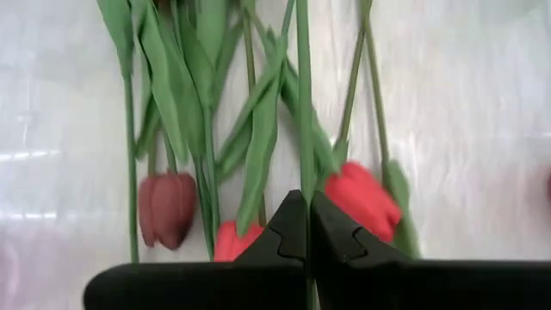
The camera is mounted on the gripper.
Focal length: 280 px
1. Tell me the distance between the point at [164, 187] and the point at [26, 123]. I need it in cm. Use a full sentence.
The actual distance between the point at [164, 187] and the point at [26, 123] is close to 12.2 centimeters.
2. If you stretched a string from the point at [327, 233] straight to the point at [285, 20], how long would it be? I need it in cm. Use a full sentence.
A straight line from the point at [327, 233] to the point at [285, 20] would be 18.3 centimeters long.
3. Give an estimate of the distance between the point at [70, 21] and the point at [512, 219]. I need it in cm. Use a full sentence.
The real-world distance between the point at [70, 21] and the point at [512, 219] is approximately 35.0 centimeters.
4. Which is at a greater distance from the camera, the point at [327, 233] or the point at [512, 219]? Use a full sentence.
When the point at [327, 233] and the point at [512, 219] are compared by camera distance, the farther is the point at [512, 219].
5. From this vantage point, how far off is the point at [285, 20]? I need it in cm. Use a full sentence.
From where the picture was taken, the point at [285, 20] is about 20.7 centimeters away.
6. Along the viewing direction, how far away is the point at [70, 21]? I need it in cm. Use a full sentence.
Relative to the camera, the point at [70, 21] sits at a depth of 20.7 centimeters.
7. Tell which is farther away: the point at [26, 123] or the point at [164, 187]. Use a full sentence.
Between the point at [164, 187] and the point at [26, 123], the one that lies farther from the camera is the point at [26, 123].
